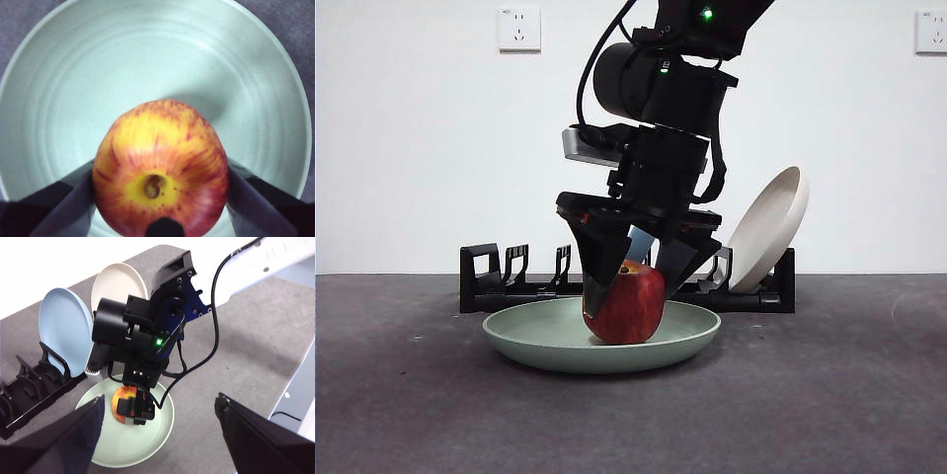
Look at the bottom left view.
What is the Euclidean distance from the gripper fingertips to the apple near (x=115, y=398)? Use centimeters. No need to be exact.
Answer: 33
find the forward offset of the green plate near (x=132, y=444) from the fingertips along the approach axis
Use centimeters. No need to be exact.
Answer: 23
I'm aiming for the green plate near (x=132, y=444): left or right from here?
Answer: left
